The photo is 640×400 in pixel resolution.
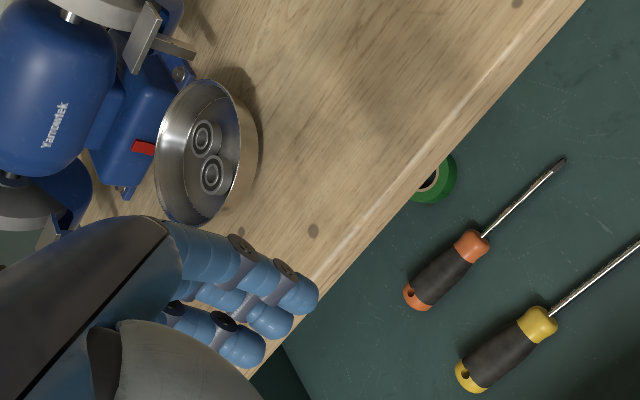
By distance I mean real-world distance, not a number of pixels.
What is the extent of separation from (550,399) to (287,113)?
34.8cm

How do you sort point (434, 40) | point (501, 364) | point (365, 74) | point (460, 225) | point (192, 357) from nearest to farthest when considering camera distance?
point (192, 357) → point (434, 40) → point (365, 74) → point (501, 364) → point (460, 225)

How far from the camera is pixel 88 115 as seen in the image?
0.534 meters

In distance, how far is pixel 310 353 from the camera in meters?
0.616

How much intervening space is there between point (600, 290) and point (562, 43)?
0.222m

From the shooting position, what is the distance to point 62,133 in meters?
0.524

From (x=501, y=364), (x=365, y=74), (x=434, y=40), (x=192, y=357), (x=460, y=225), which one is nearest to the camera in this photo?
(x=192, y=357)

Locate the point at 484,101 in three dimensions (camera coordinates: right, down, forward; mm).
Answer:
(118, -71, 348)

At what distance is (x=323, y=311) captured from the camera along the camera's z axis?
0.607 meters

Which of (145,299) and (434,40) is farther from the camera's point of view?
(434,40)

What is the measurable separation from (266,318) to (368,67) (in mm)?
273

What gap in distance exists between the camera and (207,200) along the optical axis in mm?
509

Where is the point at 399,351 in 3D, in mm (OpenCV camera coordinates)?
(87, 166, 530)

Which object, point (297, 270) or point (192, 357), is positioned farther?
point (297, 270)

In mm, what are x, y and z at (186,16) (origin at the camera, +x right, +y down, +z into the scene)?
(-162, -223, 588)

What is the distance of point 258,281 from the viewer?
0.156 meters

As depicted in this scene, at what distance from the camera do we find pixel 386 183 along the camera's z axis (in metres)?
0.373

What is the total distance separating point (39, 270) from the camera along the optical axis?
3.13 inches

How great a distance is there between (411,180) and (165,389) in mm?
322

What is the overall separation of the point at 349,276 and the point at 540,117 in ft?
0.900

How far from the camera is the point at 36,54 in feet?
1.530

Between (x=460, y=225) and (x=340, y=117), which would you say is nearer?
(x=340, y=117)

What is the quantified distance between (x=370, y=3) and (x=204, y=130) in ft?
0.688
